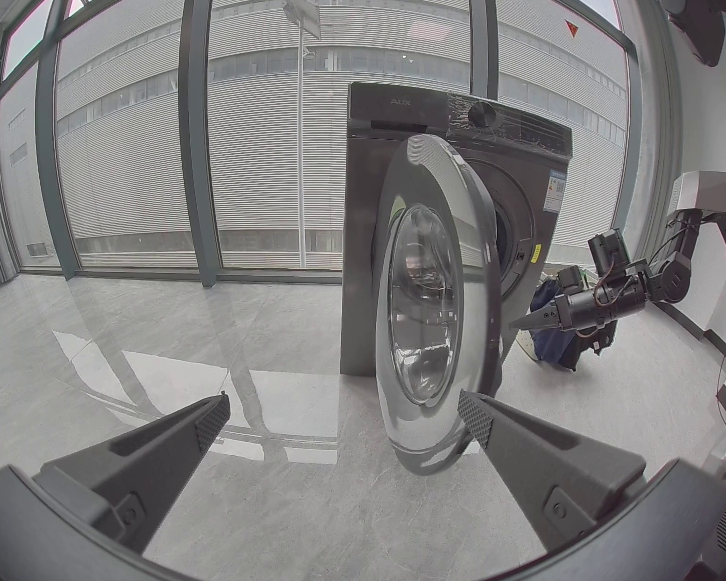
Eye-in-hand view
What distance is pixel <330, 398> from the camera at? Reply in plain English.
The range from the camera to pixel <330, 398> is 28.7 inches.
How far into the scene is pixel <339, 399>, counting from the camera? Reply in plain English.
The depth of pixel <339, 399> is 28.7 inches.
Which one is closer up, pixel <301, 81> or pixel <530, 276>? Reply in plain English.
Of pixel <301, 81> and pixel <530, 276>, the camera is closer to pixel <530, 276>.
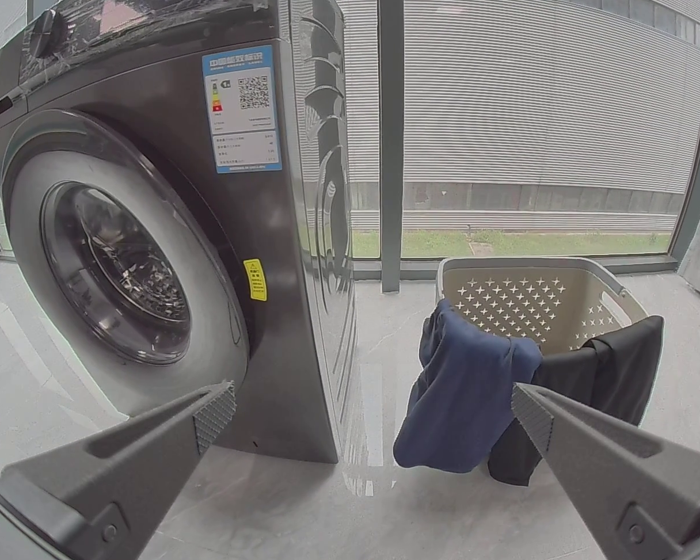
What distance is pixel <333, 376> from the camera at? Reply in plain English.
The range from the camera to pixel <333, 376> is 19.8 inches.
How far into the scene is pixel <576, 227>, counting from the camera? Reply in plain English.
The depth of pixel <576, 227> is 41.5 inches.
Which one is closer up, pixel <582, 180> or pixel <621, 353>? Reply in plain English.
Of pixel <582, 180> and pixel <621, 353>, the camera is closer to pixel <621, 353>.
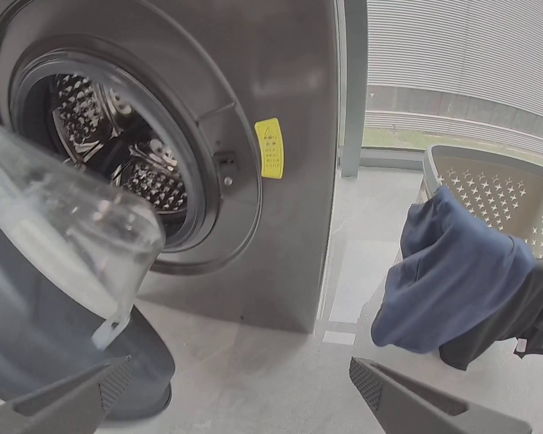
What distance is pixel <285, 42> from the camera at? Reply in plain English.
The range from the camera to pixel <285, 42> is 5.4 inches.
How far into the scene is pixel <344, 227>, counting from the camera? Reply in plain English.
The depth of pixel <344, 227> is 30.0 inches.
Which one is closer up, pixel <440, 205> or pixel <408, 73>? Reply in plain English.
Of pixel <440, 205> and pixel <408, 73>, the camera is closer to pixel <440, 205>.
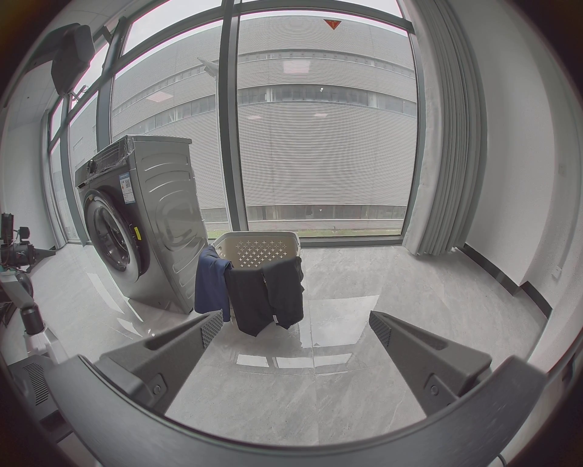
What distance is pixel <321, 204> from the camera at? Reply in plain English.
The range from the camera to pixel <321, 204> is 48.7 inches.
How far into the scene is pixel <406, 285>, counting from the camera? Reply in plain English.
The depth of pixel <406, 285> is 32.3 inches.
Which one is closer up, pixel <265, 341> or pixel <367, 302>? Reply in plain English.
Of pixel <265, 341> and pixel <367, 302>, the camera is closer to pixel <265, 341>.
